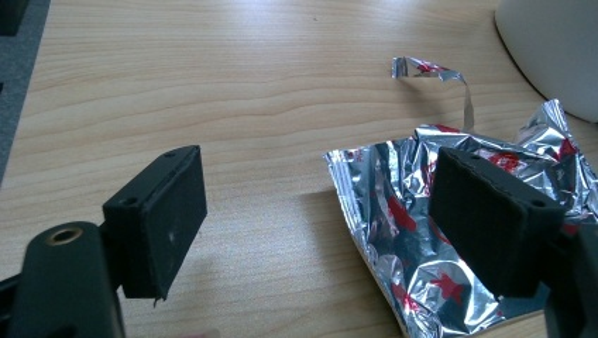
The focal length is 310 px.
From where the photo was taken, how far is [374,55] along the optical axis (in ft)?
0.774

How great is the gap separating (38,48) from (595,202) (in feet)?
1.063

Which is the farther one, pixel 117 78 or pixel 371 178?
pixel 117 78

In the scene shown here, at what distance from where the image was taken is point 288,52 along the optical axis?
0.712 ft

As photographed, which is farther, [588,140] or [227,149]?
[588,140]

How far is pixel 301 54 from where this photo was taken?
219mm

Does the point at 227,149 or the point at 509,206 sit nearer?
the point at 509,206

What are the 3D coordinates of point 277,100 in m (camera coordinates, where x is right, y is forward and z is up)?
(-0.014, 0.190, 0.042)

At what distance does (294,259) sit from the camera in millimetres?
139

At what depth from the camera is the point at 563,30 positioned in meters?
0.227

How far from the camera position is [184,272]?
127mm

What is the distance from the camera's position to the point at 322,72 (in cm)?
21.3

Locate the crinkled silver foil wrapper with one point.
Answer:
(425, 211)

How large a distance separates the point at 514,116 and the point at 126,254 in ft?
0.865

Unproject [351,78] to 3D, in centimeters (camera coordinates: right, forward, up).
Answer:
(3.7, 21.6, 6.4)

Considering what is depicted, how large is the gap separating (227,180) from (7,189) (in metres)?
0.093

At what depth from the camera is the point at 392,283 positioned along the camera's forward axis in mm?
134

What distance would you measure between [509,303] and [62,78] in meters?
0.255
